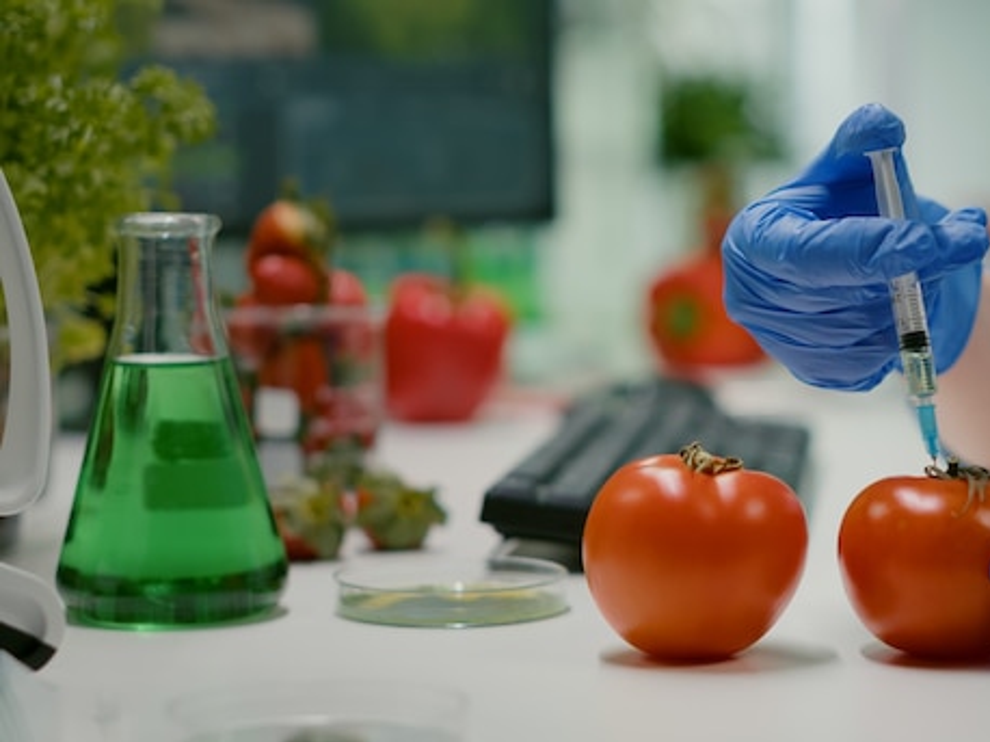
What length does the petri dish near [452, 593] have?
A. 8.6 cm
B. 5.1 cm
A
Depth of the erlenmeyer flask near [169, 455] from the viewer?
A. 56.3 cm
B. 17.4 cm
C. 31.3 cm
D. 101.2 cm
D
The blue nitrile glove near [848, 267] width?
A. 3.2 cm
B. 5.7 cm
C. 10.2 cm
C
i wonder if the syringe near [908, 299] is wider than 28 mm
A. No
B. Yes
A
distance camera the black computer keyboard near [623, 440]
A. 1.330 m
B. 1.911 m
A
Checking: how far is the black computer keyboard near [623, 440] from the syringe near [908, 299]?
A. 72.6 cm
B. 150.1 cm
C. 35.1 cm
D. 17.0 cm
C
